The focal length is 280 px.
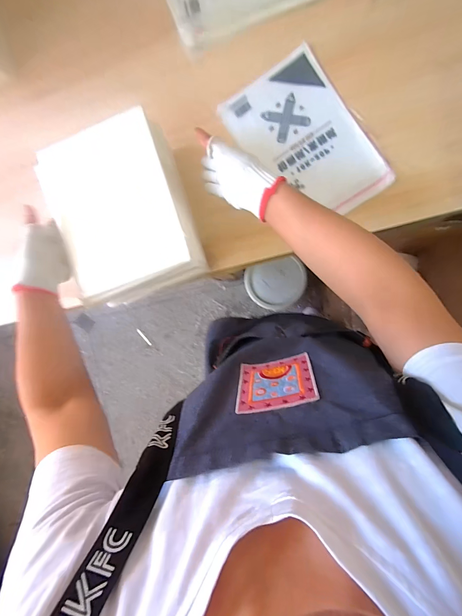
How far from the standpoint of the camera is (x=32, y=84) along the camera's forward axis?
0.58 metres

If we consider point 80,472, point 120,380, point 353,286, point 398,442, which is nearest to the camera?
point 398,442

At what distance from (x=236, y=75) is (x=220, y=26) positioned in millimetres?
82

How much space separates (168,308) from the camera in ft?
4.75

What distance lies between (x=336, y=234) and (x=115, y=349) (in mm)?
1402

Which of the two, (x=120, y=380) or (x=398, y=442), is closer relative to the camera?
(x=398, y=442)

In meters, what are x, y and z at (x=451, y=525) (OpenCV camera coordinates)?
(0.114, 0.112, 0.143)

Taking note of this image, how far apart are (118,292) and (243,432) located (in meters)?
0.31

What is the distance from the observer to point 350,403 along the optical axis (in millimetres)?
228

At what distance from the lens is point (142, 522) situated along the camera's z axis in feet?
0.65

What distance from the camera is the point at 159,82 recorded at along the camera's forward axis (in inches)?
24.50

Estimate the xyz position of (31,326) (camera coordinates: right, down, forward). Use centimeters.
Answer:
(-28.4, 2.6, 39.4)

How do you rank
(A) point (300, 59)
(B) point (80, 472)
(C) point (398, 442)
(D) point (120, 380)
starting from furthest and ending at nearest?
(D) point (120, 380) > (A) point (300, 59) > (B) point (80, 472) > (C) point (398, 442)

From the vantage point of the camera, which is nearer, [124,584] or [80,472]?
[124,584]

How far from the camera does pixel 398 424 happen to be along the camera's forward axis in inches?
7.46

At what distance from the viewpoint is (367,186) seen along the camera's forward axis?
0.52 m

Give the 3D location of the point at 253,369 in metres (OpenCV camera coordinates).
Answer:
(0.027, 0.072, 0.328)

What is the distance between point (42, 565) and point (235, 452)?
0.485 ft

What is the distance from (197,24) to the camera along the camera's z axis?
53.0 centimetres

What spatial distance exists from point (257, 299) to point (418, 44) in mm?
841

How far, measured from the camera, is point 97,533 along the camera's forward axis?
19.6cm

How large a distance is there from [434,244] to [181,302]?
1.13 m
